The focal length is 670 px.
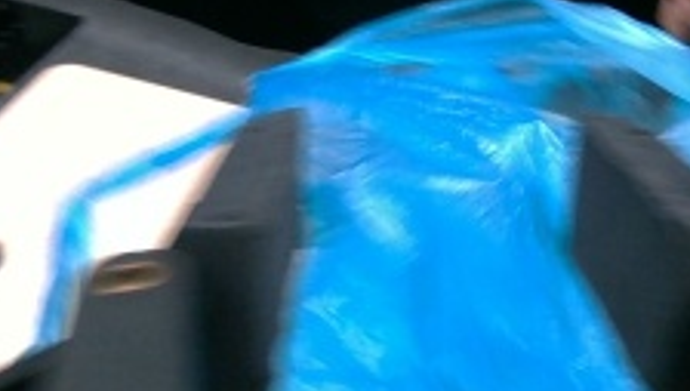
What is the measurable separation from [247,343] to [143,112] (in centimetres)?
62.4

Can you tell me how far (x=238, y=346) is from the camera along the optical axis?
0.082m

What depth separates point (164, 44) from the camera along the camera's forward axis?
163.3cm

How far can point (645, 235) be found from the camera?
0.260ft

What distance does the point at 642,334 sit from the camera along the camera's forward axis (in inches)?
3.26

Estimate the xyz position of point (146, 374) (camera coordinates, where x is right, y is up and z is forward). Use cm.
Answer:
(-1.7, -1.5, 6.0)

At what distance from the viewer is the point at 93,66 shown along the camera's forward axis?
1623 millimetres

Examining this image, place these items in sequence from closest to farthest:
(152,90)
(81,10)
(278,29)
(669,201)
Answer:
(669,201), (152,90), (278,29), (81,10)

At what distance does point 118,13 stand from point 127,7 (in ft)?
0.120

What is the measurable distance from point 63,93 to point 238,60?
36.46 inches

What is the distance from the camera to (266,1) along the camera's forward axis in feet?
4.843

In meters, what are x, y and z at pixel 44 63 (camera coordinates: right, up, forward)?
(-0.725, 0.322, 1.630)

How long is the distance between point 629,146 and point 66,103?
2.178 ft

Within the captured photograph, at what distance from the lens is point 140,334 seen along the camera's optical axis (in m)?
0.065

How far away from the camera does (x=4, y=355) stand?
0.491 meters

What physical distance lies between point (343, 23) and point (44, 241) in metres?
0.992

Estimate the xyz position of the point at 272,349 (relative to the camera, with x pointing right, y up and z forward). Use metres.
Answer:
(-0.009, -0.019, 0.085)

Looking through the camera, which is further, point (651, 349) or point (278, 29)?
point (278, 29)

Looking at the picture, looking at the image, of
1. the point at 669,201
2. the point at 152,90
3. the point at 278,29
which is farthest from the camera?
the point at 278,29

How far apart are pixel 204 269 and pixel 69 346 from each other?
0.018m

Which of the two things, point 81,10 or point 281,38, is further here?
point 81,10

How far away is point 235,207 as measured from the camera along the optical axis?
0.080 meters
